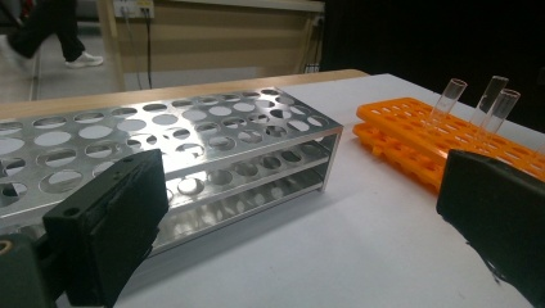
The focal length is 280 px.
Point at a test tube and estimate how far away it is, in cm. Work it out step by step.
Pixel: (453, 91)
Edge pixels: (428, 128), (460, 80)
Size in pixels = √((460 - 428)² + (128 - 80)²) = 58 px
Actual size ≈ 5.5 cm
Distance = focal length × actual size / size in pixels = 280 × 5.5 / 58 = 26.6 cm
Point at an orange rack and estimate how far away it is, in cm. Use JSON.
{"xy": [413, 146], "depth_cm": 30.3}
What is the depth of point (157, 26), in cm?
139.5
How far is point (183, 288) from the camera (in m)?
0.179
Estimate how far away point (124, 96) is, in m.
0.449
